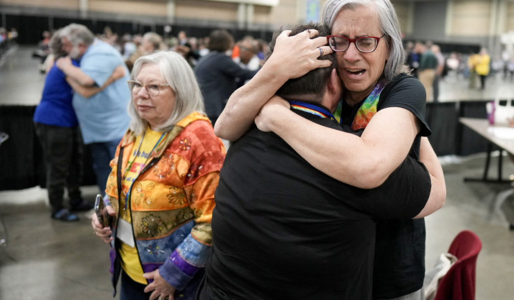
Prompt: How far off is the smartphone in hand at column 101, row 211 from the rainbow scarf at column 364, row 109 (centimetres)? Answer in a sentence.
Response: A straight line from the rainbow scarf at column 364, row 109 to the smartphone in hand at column 101, row 211 would be 99.1 cm long.

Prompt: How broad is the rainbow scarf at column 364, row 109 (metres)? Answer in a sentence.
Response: A grasp on the rainbow scarf at column 364, row 109 requires a jaw opening of about 0.097 m.

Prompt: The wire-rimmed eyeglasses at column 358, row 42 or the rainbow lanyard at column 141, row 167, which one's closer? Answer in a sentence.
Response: Comparing the rainbow lanyard at column 141, row 167 with the wire-rimmed eyeglasses at column 358, row 42, the nearer to the camera is the wire-rimmed eyeglasses.

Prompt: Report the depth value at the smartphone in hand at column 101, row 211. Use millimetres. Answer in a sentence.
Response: The depth of the smartphone in hand at column 101, row 211 is 2384 mm.

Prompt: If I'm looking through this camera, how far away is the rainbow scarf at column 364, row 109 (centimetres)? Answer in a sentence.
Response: The distance from the camera to the rainbow scarf at column 364, row 109 is 197.3 cm.

